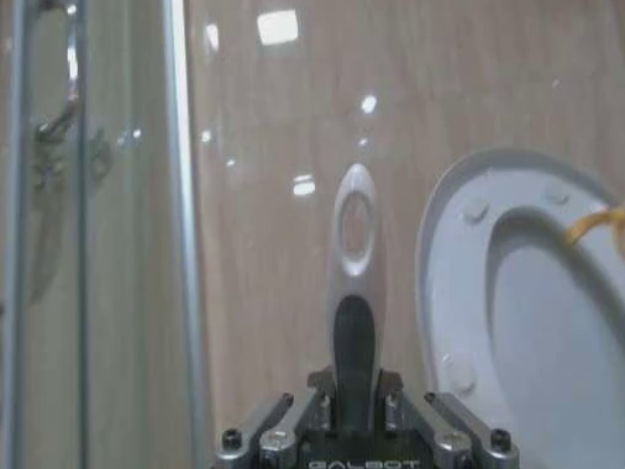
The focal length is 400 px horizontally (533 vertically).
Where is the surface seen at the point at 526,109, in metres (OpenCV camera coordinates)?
(0.522, -0.229, 0.946)

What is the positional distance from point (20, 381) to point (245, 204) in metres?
0.565

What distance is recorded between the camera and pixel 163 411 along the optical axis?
2.345 feet

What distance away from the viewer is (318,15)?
41.47 inches

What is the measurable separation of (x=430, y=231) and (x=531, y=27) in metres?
0.665

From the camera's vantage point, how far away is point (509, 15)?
40.07 inches

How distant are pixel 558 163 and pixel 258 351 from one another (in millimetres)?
626

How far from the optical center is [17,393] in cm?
40.9

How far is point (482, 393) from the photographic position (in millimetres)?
480

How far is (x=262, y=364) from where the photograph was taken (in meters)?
0.838

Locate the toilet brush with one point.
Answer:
(356, 277)

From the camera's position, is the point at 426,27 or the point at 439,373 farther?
the point at 426,27

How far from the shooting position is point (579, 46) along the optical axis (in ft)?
3.208

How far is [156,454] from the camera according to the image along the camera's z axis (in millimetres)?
680

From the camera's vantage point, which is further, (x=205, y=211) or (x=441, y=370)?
(x=205, y=211)

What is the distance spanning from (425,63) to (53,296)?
0.935 meters

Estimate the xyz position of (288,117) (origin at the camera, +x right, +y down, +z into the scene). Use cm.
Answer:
(-5.8, -21.2, 98.6)

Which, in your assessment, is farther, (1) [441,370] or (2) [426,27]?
(2) [426,27]
